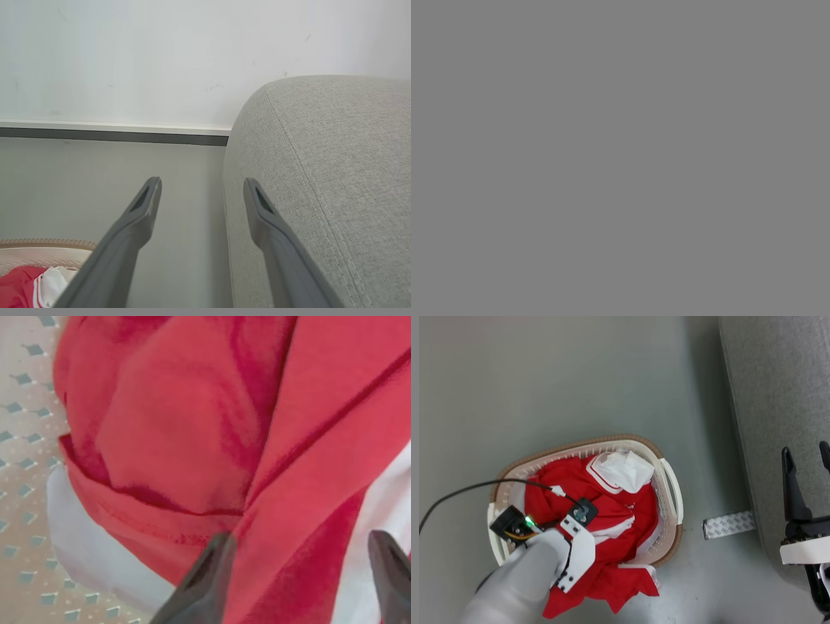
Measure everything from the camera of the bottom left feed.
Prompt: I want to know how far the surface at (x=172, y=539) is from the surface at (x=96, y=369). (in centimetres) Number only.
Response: 7.8

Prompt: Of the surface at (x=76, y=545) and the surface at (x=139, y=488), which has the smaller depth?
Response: surface at (x=139, y=488)

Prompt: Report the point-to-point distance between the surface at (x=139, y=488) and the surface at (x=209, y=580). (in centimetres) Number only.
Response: 7.2

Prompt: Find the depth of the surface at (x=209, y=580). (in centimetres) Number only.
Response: 8.3

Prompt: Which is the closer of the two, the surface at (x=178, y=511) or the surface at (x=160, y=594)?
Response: surface at (x=178, y=511)

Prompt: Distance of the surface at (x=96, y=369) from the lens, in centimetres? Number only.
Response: 15.8

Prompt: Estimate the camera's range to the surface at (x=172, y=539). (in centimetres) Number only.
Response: 14.7

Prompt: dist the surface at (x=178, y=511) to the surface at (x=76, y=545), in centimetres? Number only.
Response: 8.3

